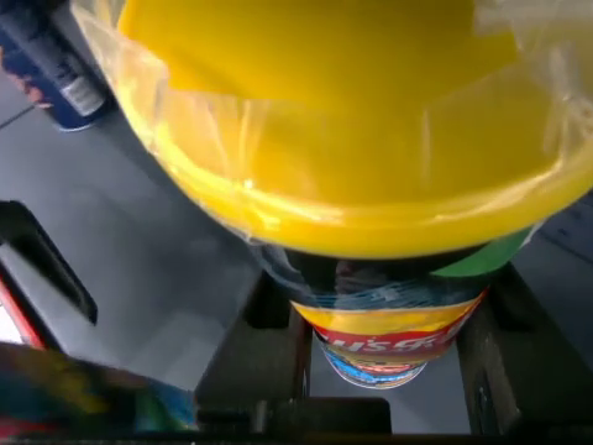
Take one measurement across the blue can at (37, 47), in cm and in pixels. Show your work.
Real size: about 5.7 cm
Opposite edges: (10, 76), (55, 28)
Apparent size = sqrt((55 - 10)^2 + (76 - 28)^2) = 66 px
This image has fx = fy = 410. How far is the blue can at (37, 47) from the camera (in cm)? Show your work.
Distance from the camera = focal length * real size / apparent size = 410 * 5.7 / 66 = 35.4 cm
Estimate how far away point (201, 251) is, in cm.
31.0
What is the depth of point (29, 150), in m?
0.41
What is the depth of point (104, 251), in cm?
32.3
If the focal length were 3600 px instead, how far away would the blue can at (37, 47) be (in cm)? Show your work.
Distance from the camera = focal length * real size / apparent size = 3600 * 5.7 / 66 = 310.9 cm
